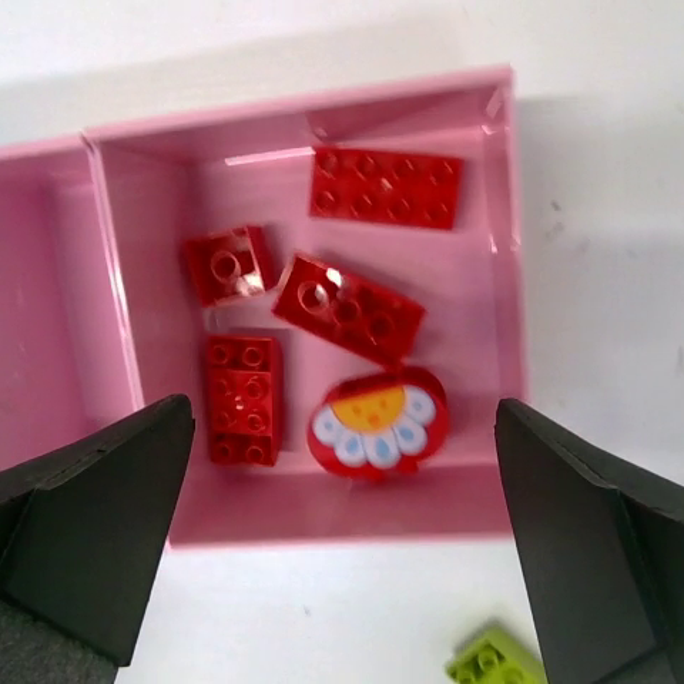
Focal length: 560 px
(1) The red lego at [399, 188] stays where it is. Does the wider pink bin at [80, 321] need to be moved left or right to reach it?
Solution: Right
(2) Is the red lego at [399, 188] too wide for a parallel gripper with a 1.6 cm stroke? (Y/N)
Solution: Y
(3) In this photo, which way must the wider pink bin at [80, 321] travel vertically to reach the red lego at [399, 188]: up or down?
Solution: Up
